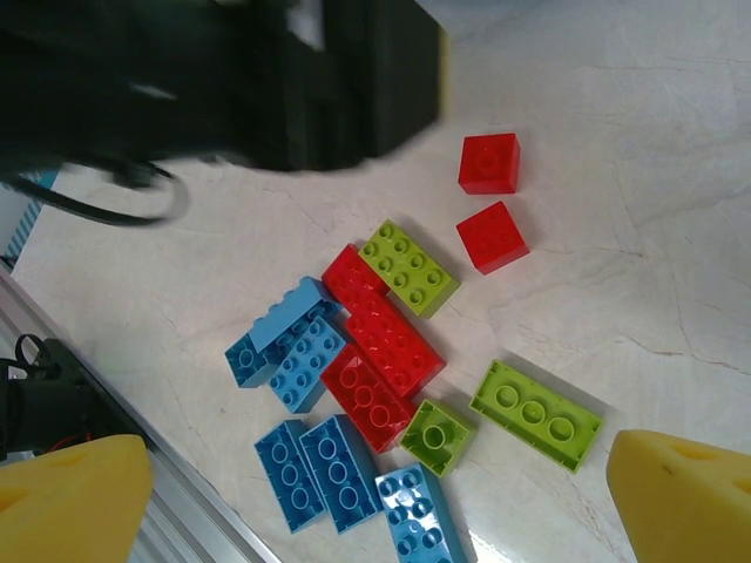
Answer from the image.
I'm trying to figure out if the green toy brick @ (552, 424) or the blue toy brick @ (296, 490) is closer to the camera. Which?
the green toy brick

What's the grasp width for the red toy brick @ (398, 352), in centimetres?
3.3 cm

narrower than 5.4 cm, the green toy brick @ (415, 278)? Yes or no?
yes

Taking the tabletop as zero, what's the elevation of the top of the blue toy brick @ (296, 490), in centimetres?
2.3 cm

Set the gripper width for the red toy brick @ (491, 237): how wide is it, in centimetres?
3.1 cm

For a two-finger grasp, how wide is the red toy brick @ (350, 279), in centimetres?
3.2 cm

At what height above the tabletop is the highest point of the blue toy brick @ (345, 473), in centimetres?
2.4 cm

